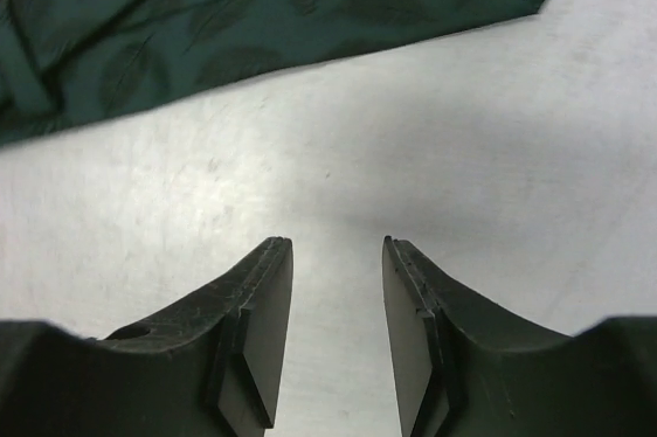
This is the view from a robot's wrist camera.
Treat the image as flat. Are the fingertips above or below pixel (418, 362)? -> Above.
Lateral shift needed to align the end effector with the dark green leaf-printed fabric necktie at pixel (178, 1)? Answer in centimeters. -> Left by 6.6 centimeters.
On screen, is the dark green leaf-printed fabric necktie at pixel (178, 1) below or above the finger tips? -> Above.
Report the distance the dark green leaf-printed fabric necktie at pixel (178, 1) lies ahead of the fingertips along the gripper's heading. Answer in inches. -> 4.1 inches.
